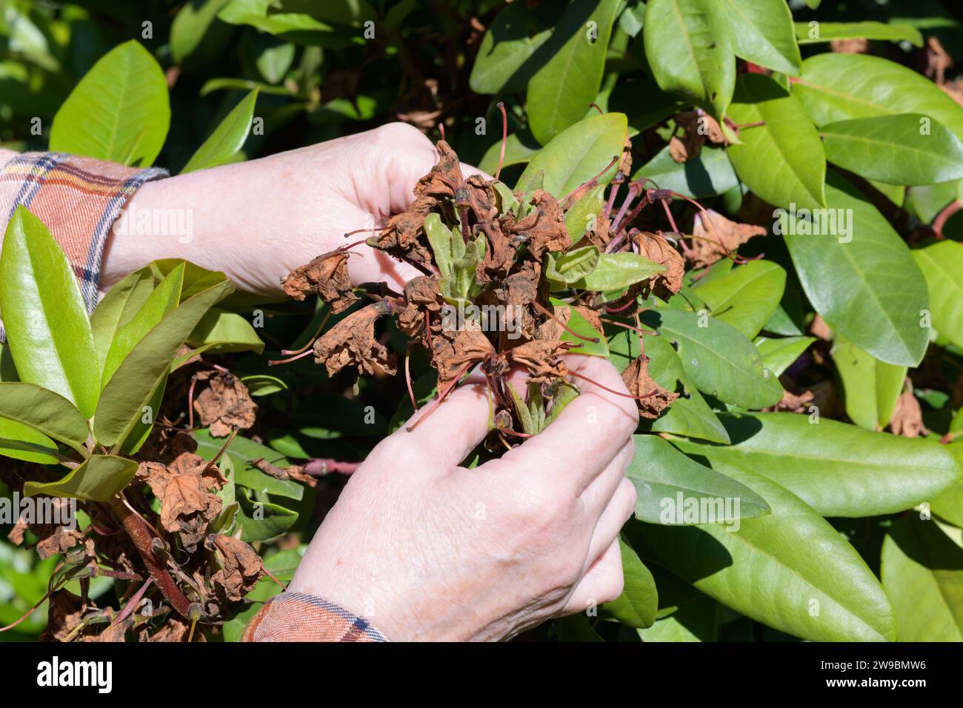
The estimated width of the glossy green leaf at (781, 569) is 4.7 cm.
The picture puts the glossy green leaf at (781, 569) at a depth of 48.2 cm.
